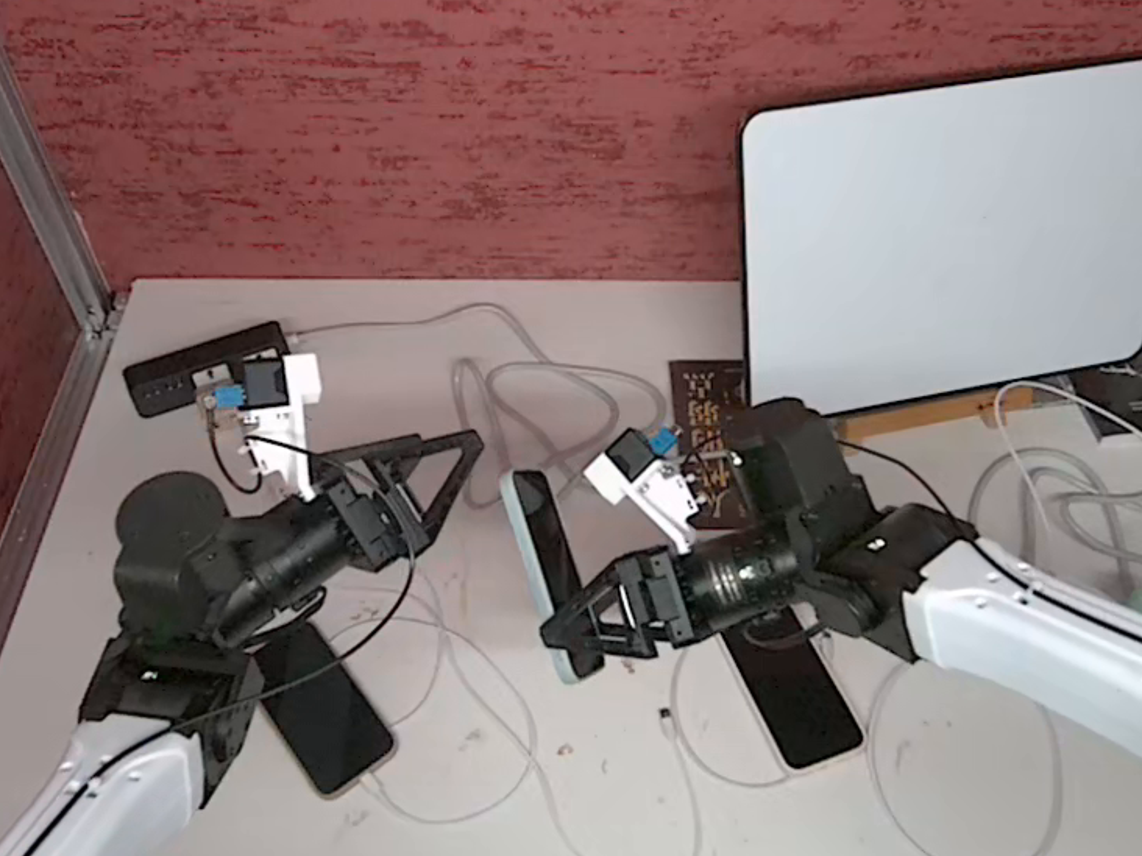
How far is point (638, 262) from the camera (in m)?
1.24
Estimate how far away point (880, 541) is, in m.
0.65
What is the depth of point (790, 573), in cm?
70.6
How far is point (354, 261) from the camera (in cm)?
123.5
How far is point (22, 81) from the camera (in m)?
1.06
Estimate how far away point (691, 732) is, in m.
0.93
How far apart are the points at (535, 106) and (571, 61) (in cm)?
6.1
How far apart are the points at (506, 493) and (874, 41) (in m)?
0.57
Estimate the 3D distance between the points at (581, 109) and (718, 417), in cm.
32.7
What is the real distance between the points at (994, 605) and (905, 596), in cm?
4.9
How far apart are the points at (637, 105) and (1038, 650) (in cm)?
68.6
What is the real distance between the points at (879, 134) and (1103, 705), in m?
0.56
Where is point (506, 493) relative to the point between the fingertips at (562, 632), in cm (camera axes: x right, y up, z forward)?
-3.7, 9.7, -1.8
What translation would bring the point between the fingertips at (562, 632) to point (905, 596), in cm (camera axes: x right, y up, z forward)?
18.9, 5.2, -16.4
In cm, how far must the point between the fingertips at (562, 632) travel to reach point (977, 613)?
29.6
